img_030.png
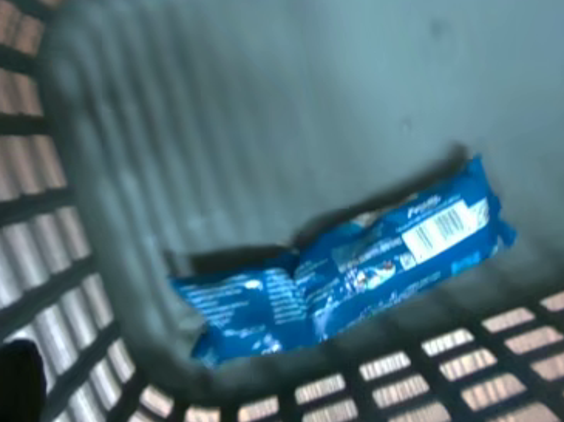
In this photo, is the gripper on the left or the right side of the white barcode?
left

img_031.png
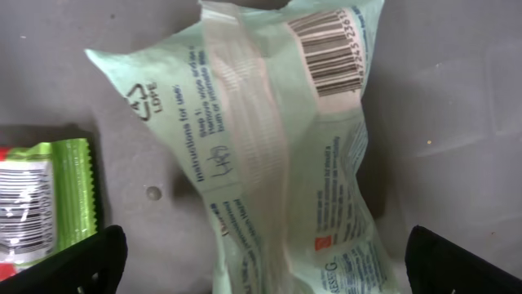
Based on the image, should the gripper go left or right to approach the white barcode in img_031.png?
left

